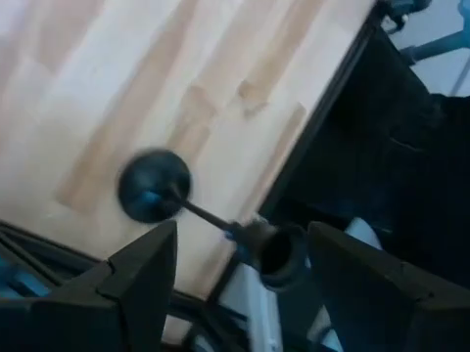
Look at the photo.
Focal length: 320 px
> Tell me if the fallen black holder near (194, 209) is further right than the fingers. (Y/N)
N
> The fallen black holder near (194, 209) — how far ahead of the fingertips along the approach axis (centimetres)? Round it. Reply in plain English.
The along-axis distance from the fingertips to the fallen black holder near (194, 209) works out to 18 cm.
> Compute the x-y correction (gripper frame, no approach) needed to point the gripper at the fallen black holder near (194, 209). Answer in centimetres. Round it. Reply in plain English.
The sideways and vertical offset from the gripper's axis to the fallen black holder near (194, 209) is 3 cm to the left and 7 cm down.
